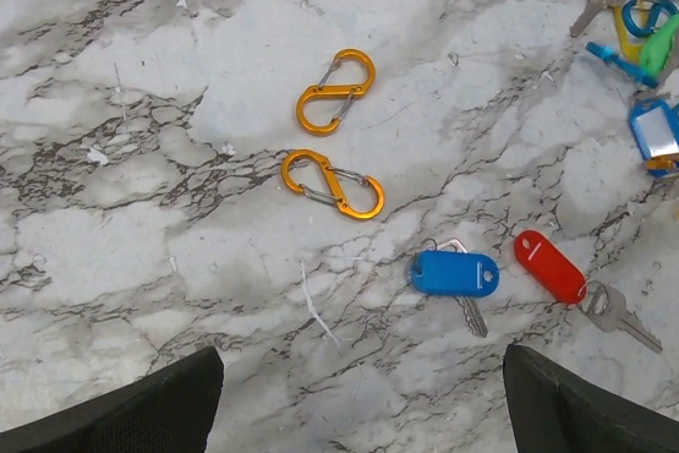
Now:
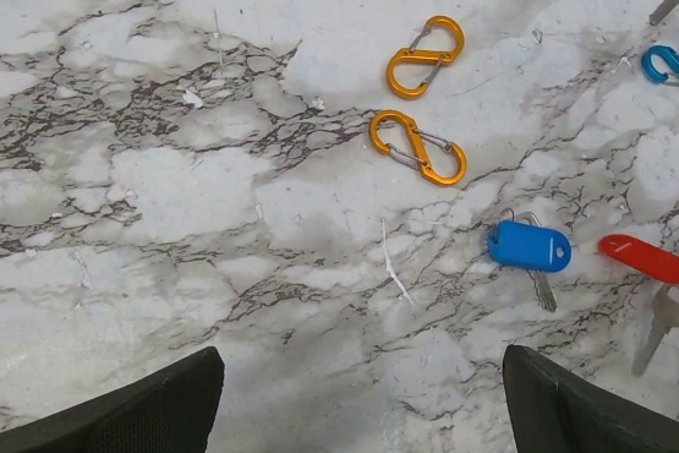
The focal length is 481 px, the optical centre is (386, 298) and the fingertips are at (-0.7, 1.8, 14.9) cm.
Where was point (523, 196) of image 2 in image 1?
[446, 222]
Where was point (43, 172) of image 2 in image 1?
out of view
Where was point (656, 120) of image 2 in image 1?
[582, 132]
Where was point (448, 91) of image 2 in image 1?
[362, 123]
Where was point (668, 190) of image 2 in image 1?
[599, 202]
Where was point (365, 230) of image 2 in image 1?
[283, 273]
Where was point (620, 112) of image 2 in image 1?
[545, 127]
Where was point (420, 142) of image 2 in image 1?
[335, 179]
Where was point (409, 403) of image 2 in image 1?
[339, 442]
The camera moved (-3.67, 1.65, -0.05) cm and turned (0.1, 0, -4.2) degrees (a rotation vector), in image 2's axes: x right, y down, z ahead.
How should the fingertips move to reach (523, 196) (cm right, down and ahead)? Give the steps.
Same point in image 1: (446, 222)
Lens distortion: small
With the camera's turn undone = (446, 222) rotated by (-0.1, 0, 4.2) degrees = (451, 227)
Disparity in x = 451 - 523 = -72 px
Pixels from centre = 451 - 386 = 65 px
Depth = (focal length * move right - pixels from centre * move ahead) / disparity = (481 * (-3.67) - 65 * (-0.05)) / (-72) = (-1765.27 - (-3.25)) / (-72) = -1762.02 / (-72) = 24.5 cm
Right of the camera = (x - centre x) * depth / focal length = (523 - 386) * 24.5 / 481 = 7.0 cm
Down from the camera = (y - centre y) * depth / focal length = (196 - 298) * 24.5 / 481 = -5.2 cm
From the fingertips = (right, down, depth) - fingertips = (7.0, -5.2, 24.5) - (-0.7, 1.8, 14.9) = (7.7, -7.0, 9.6) cm
Between the fingers? no
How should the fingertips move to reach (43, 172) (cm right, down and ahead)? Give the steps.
Same point in image 1: out of view, so can't triangulate
Depth: about 19.1 cm
Right of the camera: about -13.8 cm
Down from the camera: about -5.1 cm
From the fingertips = (right, down, depth) - fingertips = (-13.8, -5.1, 19.1) - (-0.7, 1.8, 14.9) = (-13.1, -6.9, 4.2) cm
Between the fingers? no
